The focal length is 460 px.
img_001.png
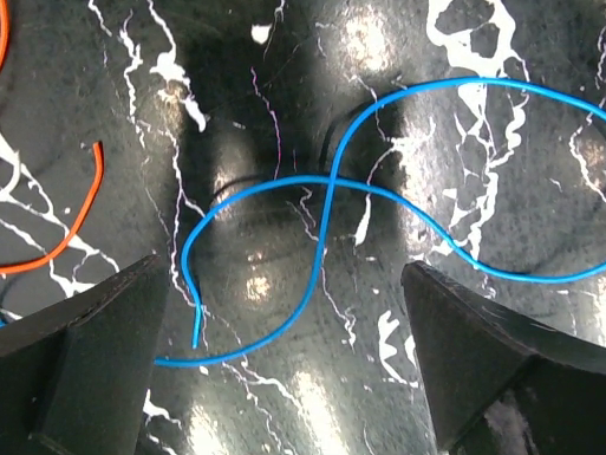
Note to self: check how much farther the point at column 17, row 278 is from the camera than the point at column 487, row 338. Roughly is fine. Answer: About 3 inches
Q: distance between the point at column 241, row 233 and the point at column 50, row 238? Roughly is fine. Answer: About 3 inches
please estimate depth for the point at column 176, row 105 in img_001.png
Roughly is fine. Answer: About 6 inches
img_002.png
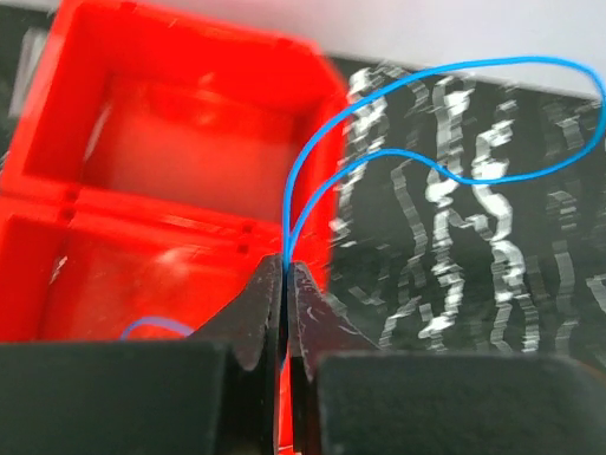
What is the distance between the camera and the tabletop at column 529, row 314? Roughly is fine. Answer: About 14 inches
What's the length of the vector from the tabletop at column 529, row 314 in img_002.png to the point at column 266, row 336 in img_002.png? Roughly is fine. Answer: About 13 inches
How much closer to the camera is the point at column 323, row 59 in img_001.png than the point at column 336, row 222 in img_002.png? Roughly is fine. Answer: 7 inches
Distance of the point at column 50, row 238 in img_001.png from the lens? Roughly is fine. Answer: About 7 inches
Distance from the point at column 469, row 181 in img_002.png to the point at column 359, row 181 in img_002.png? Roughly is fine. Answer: About 3 inches
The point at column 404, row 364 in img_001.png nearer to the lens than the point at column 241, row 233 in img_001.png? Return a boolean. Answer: False
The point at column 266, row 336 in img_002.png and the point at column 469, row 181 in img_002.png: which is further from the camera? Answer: The point at column 469, row 181 in img_002.png
